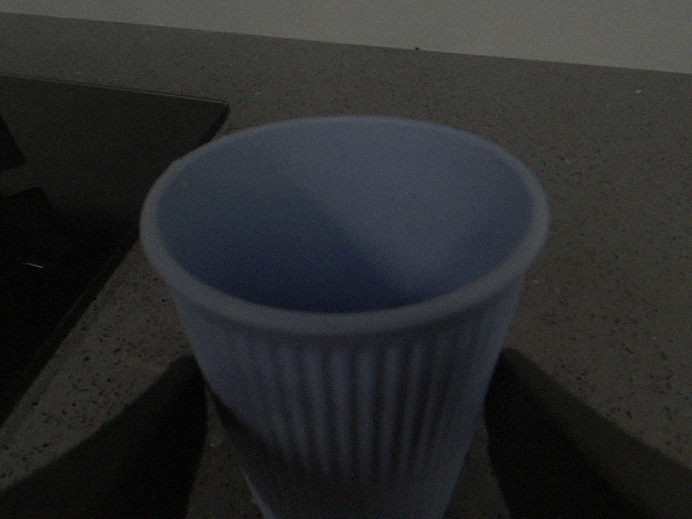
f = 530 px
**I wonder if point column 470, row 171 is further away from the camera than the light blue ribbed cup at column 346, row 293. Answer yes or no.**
no

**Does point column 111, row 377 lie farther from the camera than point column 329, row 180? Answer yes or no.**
yes

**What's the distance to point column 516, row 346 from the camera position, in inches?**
8.5 inches

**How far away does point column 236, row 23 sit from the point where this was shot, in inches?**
16.8 inches

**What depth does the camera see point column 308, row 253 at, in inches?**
6.8 inches

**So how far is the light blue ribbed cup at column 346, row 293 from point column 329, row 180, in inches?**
1.5 inches

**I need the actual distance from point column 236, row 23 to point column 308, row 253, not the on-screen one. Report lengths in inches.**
12.7 inches

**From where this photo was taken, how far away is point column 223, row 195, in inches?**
5.7 inches

